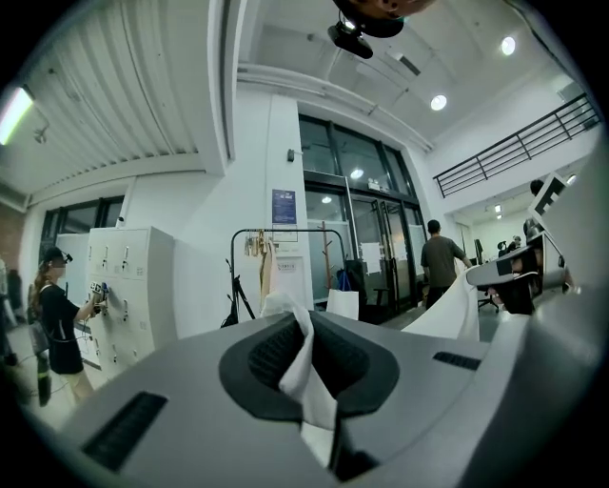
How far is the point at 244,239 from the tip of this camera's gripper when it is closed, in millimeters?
1573

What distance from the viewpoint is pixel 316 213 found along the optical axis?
2.379 m

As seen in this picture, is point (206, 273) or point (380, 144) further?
point (380, 144)

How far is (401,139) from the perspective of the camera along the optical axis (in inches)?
139.37

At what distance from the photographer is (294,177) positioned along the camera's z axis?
1.873 m

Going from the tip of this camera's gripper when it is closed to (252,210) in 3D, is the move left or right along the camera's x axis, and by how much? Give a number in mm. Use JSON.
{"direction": "left", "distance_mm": 590}

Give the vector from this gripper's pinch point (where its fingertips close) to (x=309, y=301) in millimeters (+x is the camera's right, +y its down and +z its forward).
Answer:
(78, 665, 1526)

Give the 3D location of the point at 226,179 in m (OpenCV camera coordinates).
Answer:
(-0.929, -0.759, 1.578)

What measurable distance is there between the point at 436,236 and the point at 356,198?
1.580 m

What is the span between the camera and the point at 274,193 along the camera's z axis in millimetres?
1730

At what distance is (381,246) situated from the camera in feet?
8.609

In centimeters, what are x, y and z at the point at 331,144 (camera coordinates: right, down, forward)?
(65.6, -218.5, 286.0)

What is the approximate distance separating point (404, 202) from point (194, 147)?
14.371 ft

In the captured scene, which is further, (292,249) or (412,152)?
(412,152)

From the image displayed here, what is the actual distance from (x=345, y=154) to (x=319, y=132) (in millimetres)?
841

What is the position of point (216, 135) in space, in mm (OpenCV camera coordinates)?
(-776, -954, 1015)

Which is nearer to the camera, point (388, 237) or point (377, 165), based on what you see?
point (388, 237)

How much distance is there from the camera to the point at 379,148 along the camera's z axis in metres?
3.533

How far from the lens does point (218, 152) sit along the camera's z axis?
120.3 cm

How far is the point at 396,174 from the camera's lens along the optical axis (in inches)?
138.96

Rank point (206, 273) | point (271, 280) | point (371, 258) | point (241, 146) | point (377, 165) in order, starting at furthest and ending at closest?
point (377, 165) > point (371, 258) > point (241, 146) > point (206, 273) > point (271, 280)

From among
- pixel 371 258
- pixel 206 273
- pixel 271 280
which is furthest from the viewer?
pixel 371 258

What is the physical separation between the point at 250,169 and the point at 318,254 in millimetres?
1526

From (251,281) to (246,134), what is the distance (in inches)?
81.31

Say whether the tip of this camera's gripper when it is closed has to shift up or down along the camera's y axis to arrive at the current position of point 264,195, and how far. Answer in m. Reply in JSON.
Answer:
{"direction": "up", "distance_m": 0.610}

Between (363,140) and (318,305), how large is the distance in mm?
4353

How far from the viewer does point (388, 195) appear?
291.1 cm
